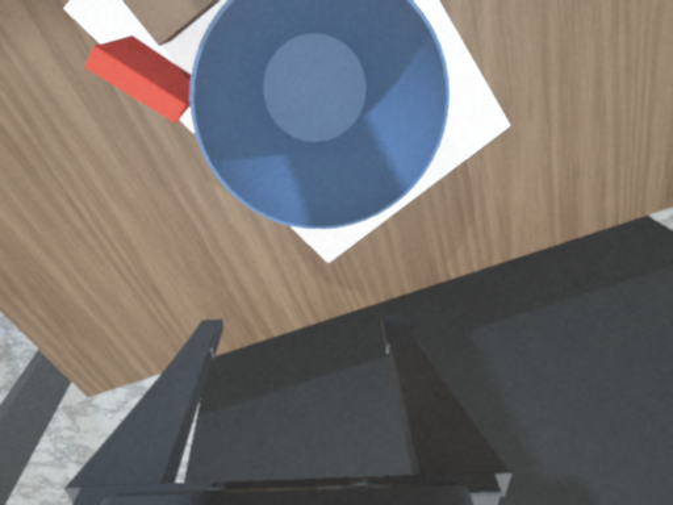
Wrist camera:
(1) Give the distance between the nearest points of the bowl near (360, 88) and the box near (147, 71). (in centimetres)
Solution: 0.6 cm
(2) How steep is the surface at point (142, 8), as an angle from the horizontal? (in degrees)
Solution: 0 degrees
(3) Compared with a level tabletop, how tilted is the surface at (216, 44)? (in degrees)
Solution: 73 degrees
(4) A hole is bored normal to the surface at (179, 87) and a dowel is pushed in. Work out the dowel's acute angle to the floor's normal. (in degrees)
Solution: 90 degrees
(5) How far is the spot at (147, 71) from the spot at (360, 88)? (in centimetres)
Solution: 17.3 cm
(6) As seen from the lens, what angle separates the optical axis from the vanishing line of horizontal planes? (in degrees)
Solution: 58 degrees
